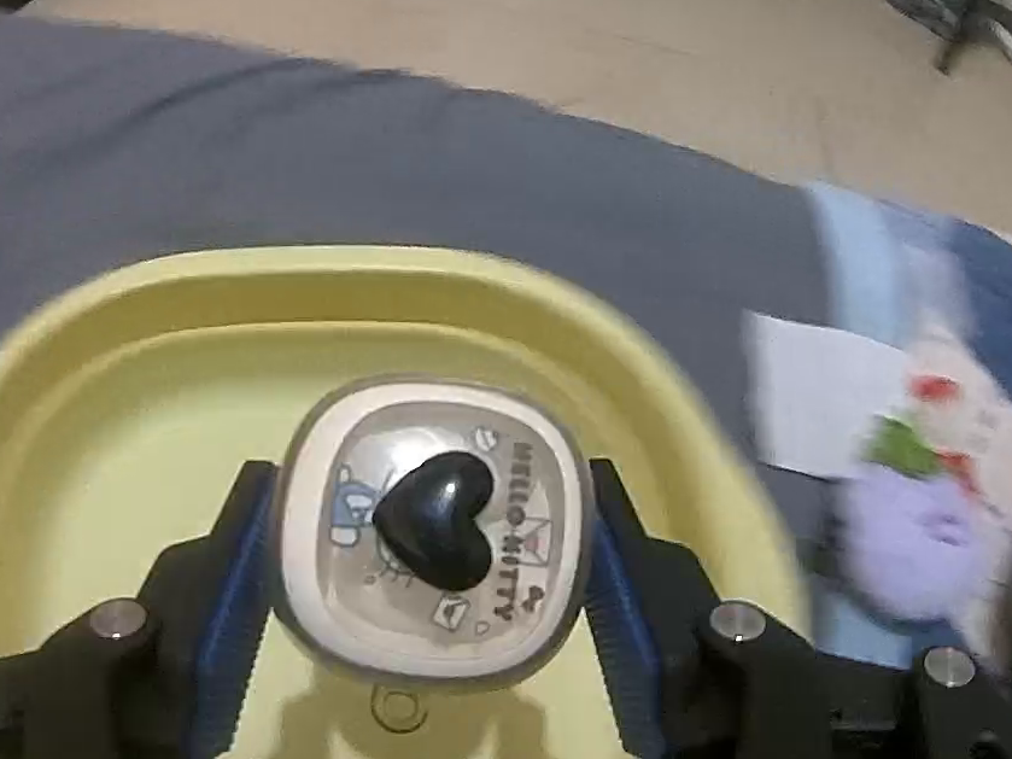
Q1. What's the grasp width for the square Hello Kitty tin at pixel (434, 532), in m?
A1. 0.043 m

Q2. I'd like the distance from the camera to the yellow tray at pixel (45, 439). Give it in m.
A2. 0.219 m

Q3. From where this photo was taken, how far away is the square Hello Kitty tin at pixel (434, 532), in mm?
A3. 94 mm

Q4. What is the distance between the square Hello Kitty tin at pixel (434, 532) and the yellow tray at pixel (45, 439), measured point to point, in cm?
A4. 17.9 cm

